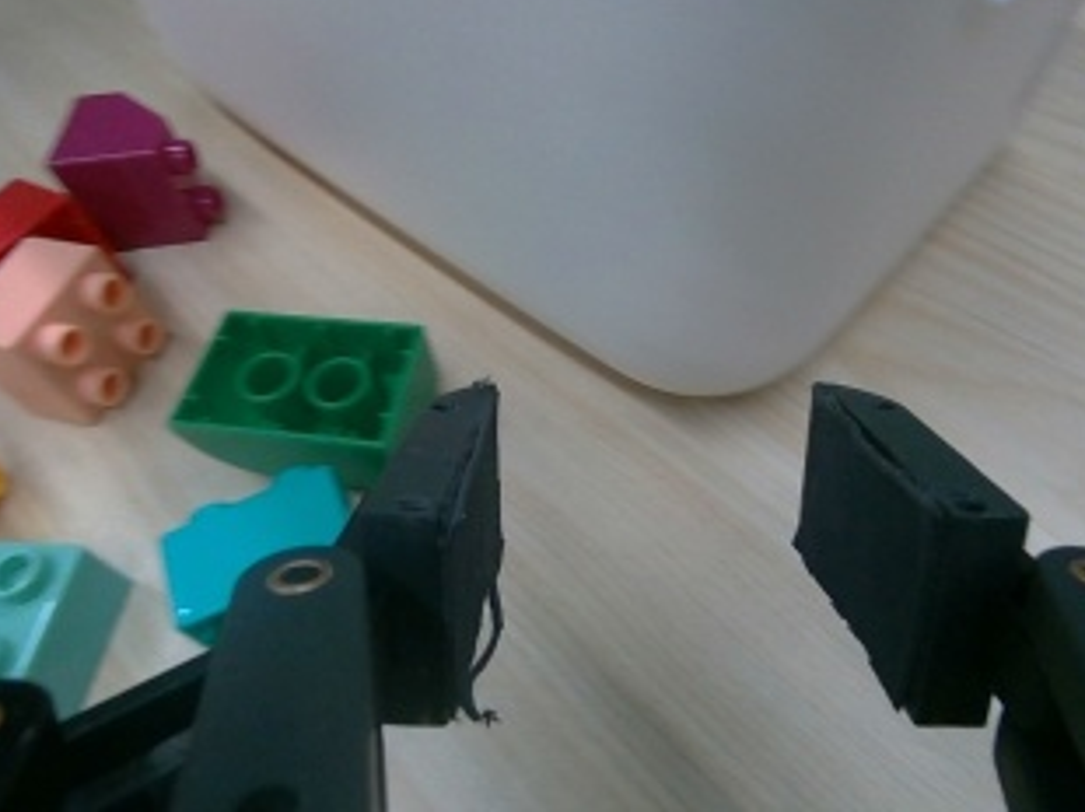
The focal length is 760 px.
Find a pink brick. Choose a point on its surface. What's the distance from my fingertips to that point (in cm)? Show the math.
Where the fingertips would meet: pixel (647, 435), depth ≈ 11.2 cm
Pink brick: pixel (54, 330), depth ≈ 16.6 cm
Forward = object depth - fingertip depth = 16.6 - 11.2 = 5.4 cm
Right of the fingertips ≈ -12.6 cm
Down from the fingertips ≈ -2.0 cm
Straight-line distance = √(forward² + right² + down²) = √(5.4² + (-12.6)² + (-2.0)²) = 13.9 cm
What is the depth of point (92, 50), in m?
0.29
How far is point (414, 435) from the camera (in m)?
0.09
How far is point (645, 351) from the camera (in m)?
0.16
